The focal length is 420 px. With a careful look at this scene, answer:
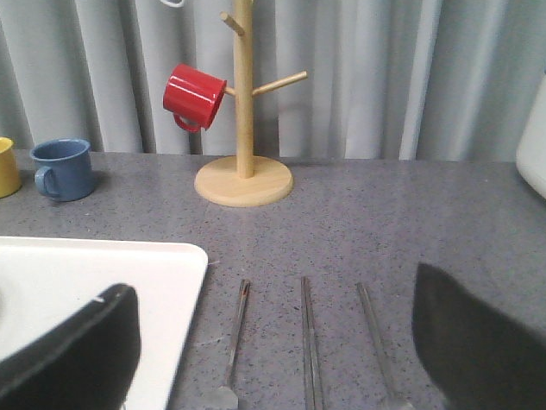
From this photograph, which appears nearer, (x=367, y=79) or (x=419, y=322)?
(x=419, y=322)

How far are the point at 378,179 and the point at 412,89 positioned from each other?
154mm

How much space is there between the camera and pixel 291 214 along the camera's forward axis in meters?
0.572

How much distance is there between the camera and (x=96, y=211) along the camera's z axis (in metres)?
0.575

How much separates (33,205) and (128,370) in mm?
559

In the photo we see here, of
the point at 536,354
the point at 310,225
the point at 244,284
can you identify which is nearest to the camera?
the point at 536,354

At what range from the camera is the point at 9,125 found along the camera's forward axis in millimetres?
747

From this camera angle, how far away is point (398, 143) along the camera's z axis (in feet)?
2.404

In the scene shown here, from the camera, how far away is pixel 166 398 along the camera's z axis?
0.329 meters

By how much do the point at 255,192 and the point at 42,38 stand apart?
0.420 m

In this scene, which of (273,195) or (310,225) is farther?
(273,195)

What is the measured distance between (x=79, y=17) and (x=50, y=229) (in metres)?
0.331

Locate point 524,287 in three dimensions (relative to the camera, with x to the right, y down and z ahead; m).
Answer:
(0.265, 0.086, 0.455)

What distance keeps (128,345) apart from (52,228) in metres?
0.494

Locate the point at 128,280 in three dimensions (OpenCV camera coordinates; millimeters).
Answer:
(-153, 80, 453)

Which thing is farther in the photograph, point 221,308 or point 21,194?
point 21,194

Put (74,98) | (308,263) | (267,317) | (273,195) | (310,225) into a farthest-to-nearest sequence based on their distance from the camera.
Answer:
(74,98) → (273,195) → (310,225) → (308,263) → (267,317)

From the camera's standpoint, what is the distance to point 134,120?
73.9 cm

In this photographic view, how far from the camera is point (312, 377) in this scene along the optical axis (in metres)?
0.359

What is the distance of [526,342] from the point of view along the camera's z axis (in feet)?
0.262

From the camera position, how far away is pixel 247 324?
0.407 m

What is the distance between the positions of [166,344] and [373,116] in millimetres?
483

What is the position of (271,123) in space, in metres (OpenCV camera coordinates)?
(-0.003, -0.143, 0.736)
